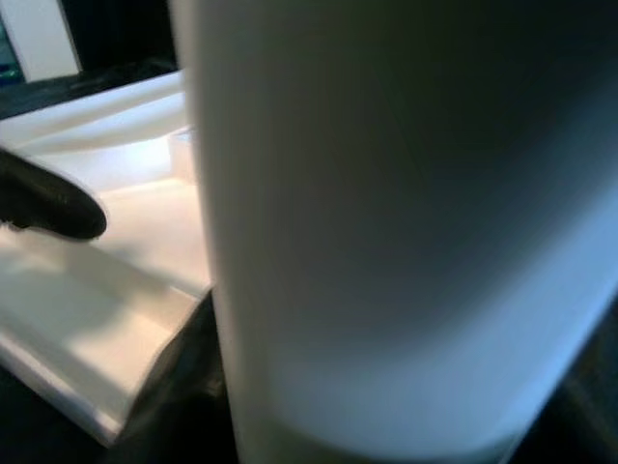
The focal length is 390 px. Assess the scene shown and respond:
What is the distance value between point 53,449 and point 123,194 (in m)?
0.159

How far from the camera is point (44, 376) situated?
0.142m

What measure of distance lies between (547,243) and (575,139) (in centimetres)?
1.3

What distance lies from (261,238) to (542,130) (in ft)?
0.121

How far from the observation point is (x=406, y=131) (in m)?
0.045

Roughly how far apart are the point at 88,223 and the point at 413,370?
0.136 meters

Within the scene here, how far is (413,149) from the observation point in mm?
45

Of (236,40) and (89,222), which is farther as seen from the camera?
(89,222)

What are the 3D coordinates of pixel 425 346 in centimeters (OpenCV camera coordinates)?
(1.7, 1.7, 5.6)

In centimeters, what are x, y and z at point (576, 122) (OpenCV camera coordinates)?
(3.0, -1.2, 4.4)

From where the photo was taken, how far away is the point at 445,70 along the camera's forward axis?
0.042 metres

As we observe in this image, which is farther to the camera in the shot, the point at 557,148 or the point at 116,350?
the point at 116,350

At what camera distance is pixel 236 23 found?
0.045 metres

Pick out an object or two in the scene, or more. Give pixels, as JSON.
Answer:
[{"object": "leg", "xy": [406, 222]}]

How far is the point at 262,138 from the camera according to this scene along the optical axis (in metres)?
0.050

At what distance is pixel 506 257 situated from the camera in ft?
0.165

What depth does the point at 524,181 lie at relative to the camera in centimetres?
4.6
